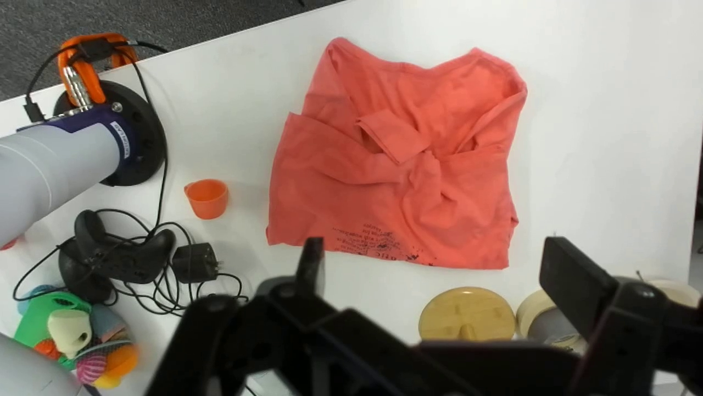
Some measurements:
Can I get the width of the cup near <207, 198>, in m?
0.056 m
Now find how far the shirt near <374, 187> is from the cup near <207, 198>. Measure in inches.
10.1 in
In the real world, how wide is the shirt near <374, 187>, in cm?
32.5 cm
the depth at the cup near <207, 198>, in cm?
61.8 cm
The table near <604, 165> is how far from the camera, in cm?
57.9 cm
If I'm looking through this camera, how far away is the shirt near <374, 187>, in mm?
598 mm
